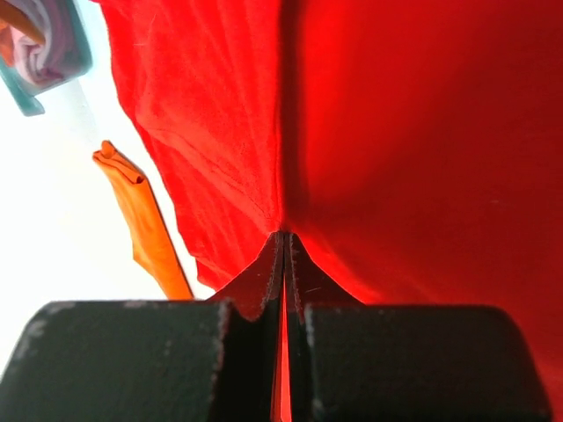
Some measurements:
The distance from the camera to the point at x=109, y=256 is 27.8 in.
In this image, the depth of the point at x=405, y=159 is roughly 4.5 in.
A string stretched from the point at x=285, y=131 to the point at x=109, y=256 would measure 26.1 in.
